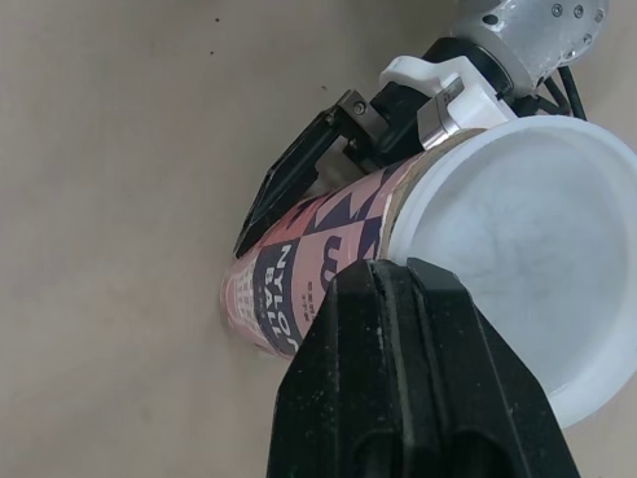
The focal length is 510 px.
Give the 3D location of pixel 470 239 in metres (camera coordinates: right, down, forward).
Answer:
(0.035, 0.000, 0.114)

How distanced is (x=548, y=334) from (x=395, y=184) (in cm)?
5.1

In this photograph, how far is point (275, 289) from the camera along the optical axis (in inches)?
6.21

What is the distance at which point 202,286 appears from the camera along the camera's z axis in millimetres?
234

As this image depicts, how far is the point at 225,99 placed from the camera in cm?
23.6

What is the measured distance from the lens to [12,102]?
208 millimetres

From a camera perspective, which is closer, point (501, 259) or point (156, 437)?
point (501, 259)

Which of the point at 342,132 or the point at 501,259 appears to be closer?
the point at 501,259

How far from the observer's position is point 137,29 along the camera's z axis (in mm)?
222

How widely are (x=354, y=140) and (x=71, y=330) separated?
142 mm

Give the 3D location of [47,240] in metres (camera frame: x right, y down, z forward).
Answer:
(-0.111, 0.000, 0.213)

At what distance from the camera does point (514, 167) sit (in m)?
0.11

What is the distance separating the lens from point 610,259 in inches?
4.37

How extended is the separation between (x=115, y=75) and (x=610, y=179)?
19.7 cm

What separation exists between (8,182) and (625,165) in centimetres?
21.6

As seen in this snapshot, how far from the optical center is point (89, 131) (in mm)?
217

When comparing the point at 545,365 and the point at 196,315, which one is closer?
the point at 545,365

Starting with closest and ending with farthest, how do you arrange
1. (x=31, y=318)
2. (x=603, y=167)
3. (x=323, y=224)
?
1. (x=603, y=167)
2. (x=323, y=224)
3. (x=31, y=318)

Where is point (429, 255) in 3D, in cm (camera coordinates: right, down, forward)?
(2.5, 0.4, 11.3)

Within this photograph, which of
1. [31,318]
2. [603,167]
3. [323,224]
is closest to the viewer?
[603,167]

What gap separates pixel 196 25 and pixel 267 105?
4.7 centimetres

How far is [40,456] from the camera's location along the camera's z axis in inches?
8.32

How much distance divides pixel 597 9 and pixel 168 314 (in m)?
0.23
